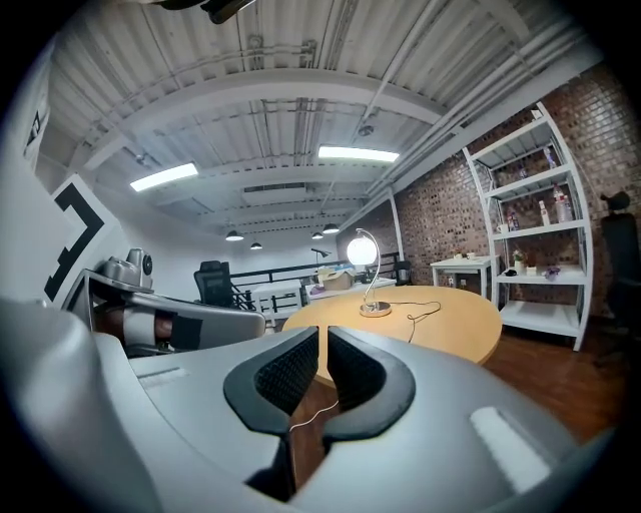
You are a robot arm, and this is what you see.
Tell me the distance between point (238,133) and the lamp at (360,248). 2.43 m
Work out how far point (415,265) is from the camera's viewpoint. 2.94 m
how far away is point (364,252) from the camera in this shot 0.61 m
